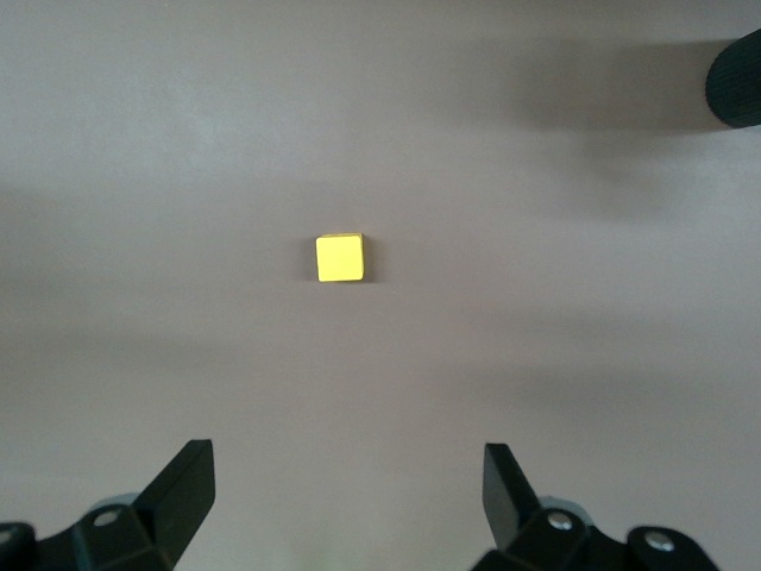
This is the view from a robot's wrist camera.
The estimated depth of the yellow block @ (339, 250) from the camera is 51.4 centimetres.
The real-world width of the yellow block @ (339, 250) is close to 5.2 centimetres.
